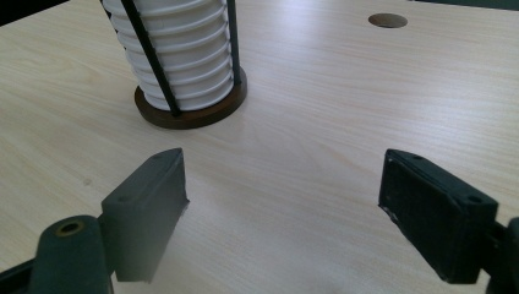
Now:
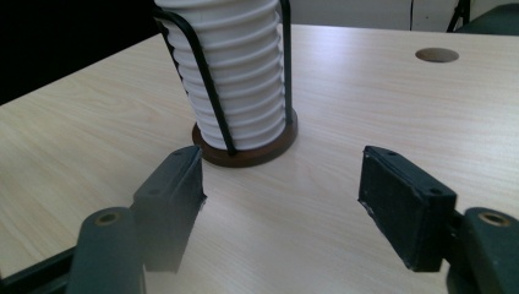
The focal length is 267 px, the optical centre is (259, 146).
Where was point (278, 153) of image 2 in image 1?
[225, 114]
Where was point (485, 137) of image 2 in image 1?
[421, 99]
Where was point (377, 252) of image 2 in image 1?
[314, 205]
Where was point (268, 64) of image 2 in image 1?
[209, 16]
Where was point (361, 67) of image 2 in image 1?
[315, 30]
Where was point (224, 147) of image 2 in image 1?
[167, 108]
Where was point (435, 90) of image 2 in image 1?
[382, 54]
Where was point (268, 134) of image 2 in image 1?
[214, 94]
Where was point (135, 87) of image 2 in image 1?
[72, 46]
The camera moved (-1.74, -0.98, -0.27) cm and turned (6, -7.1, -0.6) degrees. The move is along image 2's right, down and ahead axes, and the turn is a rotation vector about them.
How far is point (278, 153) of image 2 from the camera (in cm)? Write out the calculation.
Match in image 1: (225, 114)
Lens distortion: small
Corrected for the turn = (225, 114) rotated by (-6, 7.1, 0.6) degrees = (259, 142)
Parallax in x = 259 - 278 = -19 px
Pixels from centre = 259 - 259 = 0 px
Depth = (focal length * move right - pixels from centre * move ahead) / parallax = (267 * (-1.74) - 0 * (-0.27)) / (-19) = (-464.58 - 0) / (-19) = -464.58 / (-19) = 24.5 cm
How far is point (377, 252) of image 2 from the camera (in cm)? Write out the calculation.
Match in image 1: (314, 205)
Lens distortion: small
Corrected for the turn = (314, 205) rotated by (-6, 7.1, 0.6) degrees = (351, 239)
Parallax in x = 351 - 377 = -26 px
Pixels from centre = 351 - 259 = 92 px
Depth = (focal length * move right - pixels from centre * move ahead) / parallax = (267 * (-1.74) - 92 * (-0.27)) / (-26) = (-464.58 - (-24.84)) / (-26) = -439.74 / (-26) = 16.9 cm
